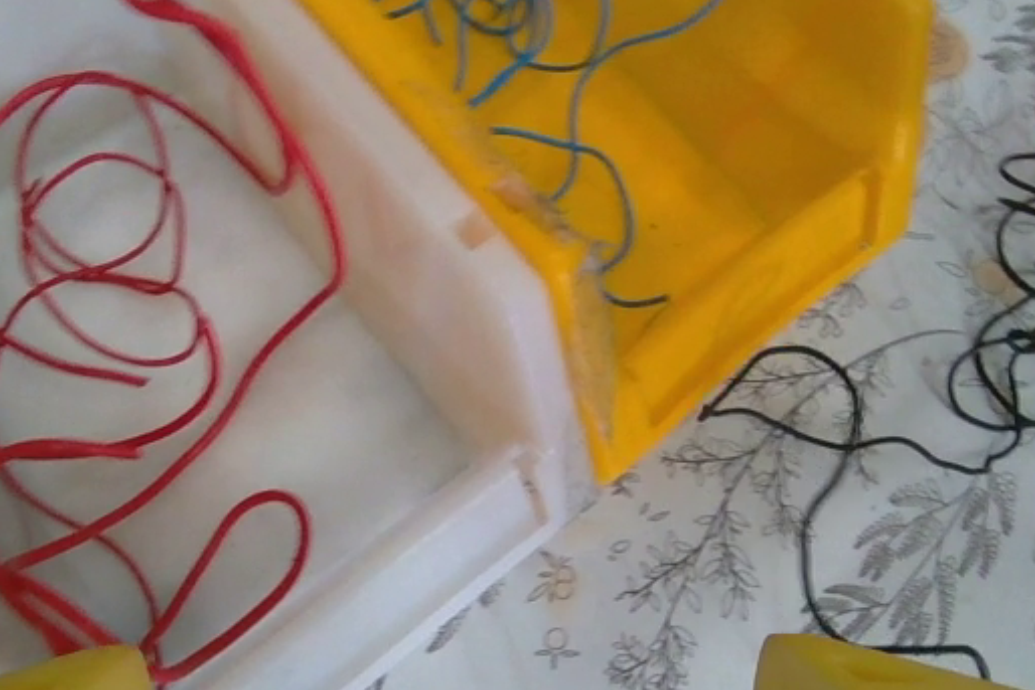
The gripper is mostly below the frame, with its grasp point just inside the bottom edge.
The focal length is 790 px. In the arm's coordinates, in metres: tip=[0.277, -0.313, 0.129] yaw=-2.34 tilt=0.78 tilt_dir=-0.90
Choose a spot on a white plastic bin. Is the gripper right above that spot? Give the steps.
White plastic bin: pixel (387, 415)
Spot straight below the gripper: (403, 669)
Error right in the image ≈ -0.003 m
Error up in the image ≈ 0.065 m
Image right, in the arm's axes = (cos(yaw), sin(yaw)) = (cos(-2.34), sin(-2.34)) = (-0.696, -0.718)
Image up, in the arm's axes = (-sin(yaw), cos(yaw)) = (0.718, -0.696)
Move = error right × image right + error up × image up = -0.003 × (-0.696, -0.718) + 0.065 × (0.718, -0.696) = (0.049, -0.043) m
New position = tip + move = (0.277, -0.313) + (0.049, -0.043) = (0.326, -0.356) m
Distance to move = √(0.049² + (-0.043)²) = 0.065 m
Lined up (within 0.02 m)? 0.065 ≥ 0.02, so no
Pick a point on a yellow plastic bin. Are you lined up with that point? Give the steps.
Yellow plastic bin: pixel (750, 212)
Spot straight below the gripper: (403, 669)
Error right in the image ≈ 0.109 m
Error up in the image ≈ 0.132 m
Image right, in the arm's axes = (cos(yaw), sin(yaw)) = (cos(-2.34), sin(-2.34)) = (-0.696, -0.718)
Image up, in the arm's axes = (-sin(yaw), cos(yaw)) = (0.718, -0.696)
Move = error right × image right + error up × image up = 0.109 × (-0.696, -0.718) + 0.132 × (0.718, -0.696) = (0.019, -0.170) m
New position = tip + move = (0.277, -0.313) + (0.019, -0.170) = (0.296, -0.483) m
Distance to move = √(0.019² + (-0.170)²) = 0.171 m
Lined up (within 0.02 m)? 0.171 ≥ 0.02, so no
